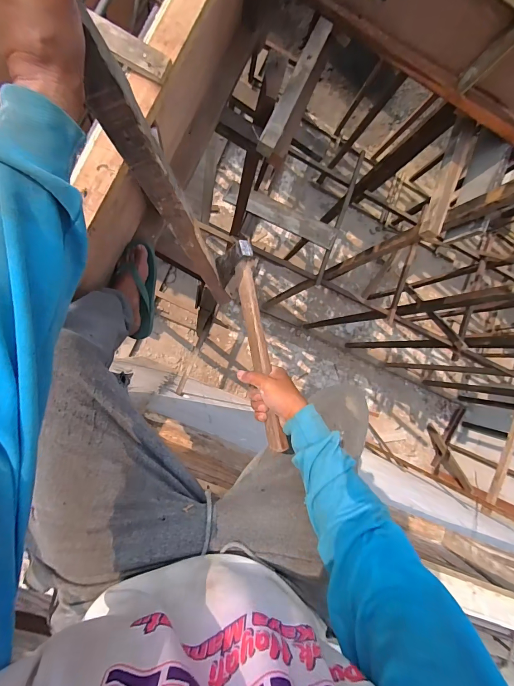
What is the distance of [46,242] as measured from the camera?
9.73 inches

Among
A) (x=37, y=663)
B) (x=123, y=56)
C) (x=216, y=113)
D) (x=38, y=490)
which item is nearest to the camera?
(x=37, y=663)

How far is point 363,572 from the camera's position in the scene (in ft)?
1.228

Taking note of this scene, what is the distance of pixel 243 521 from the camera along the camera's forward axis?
469mm

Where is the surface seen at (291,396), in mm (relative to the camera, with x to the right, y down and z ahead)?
(50, 77, 477)

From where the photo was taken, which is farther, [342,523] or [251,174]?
[251,174]

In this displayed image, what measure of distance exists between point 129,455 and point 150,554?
0.125m

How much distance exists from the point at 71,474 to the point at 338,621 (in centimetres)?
35.6

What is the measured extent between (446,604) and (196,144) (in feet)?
3.506

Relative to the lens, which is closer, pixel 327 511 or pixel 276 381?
pixel 327 511

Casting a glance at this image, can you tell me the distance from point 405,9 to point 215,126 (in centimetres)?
59.5

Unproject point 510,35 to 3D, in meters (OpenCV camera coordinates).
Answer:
(0.642, -0.777, 0.835)

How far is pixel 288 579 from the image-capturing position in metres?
0.455

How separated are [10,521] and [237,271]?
0.431 metres

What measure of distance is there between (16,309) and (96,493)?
285mm

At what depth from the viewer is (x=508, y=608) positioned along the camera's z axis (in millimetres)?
685

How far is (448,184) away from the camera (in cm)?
111.8

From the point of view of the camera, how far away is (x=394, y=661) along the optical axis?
286 millimetres

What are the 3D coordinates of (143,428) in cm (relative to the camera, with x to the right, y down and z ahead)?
(-16.4, 12.3, 47.9)

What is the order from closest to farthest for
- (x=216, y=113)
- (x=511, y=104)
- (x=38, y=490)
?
(x=38, y=490), (x=216, y=113), (x=511, y=104)

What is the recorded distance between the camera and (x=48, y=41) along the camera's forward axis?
229mm

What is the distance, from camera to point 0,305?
22.0 cm
